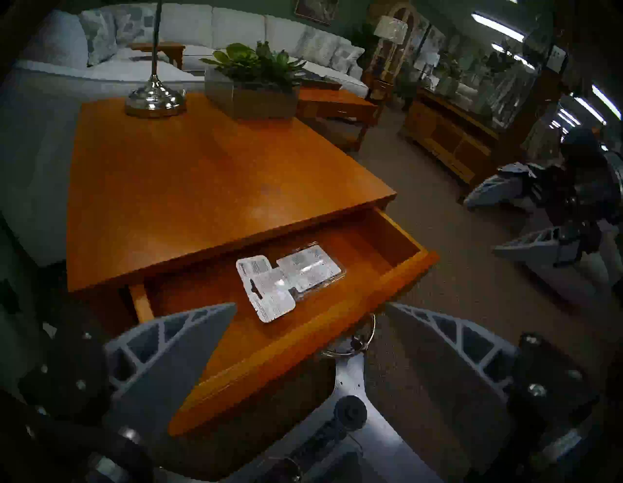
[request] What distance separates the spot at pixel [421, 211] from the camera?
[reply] 179.0 cm
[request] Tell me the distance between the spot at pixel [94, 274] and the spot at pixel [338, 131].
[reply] 249.9 cm
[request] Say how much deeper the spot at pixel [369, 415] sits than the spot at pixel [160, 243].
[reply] 37.8 cm
